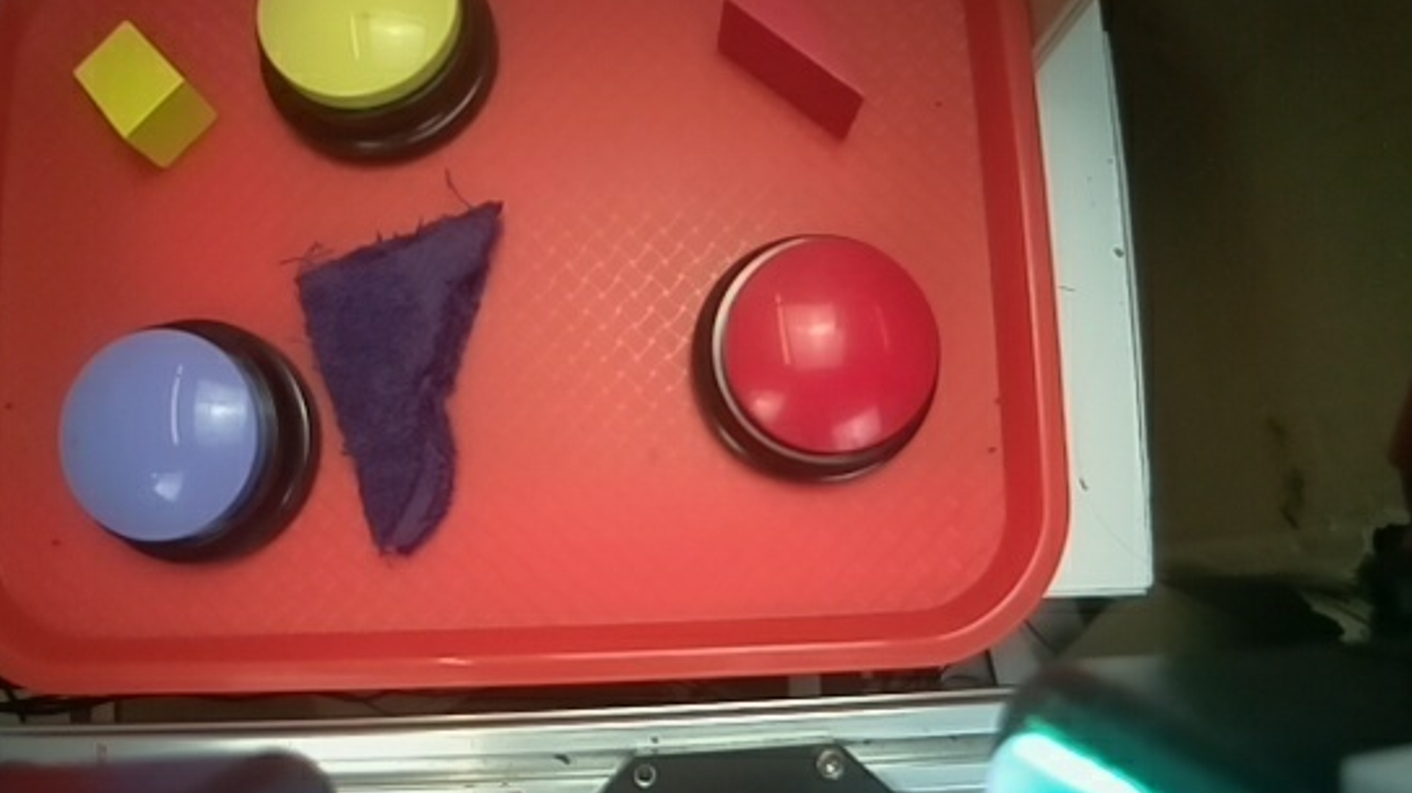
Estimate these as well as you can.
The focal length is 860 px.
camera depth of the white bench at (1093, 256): 328 mm.
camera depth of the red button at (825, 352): 282 mm.
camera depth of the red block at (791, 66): 302 mm.
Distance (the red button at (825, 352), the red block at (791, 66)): 108 mm.
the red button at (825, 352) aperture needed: 78 mm.
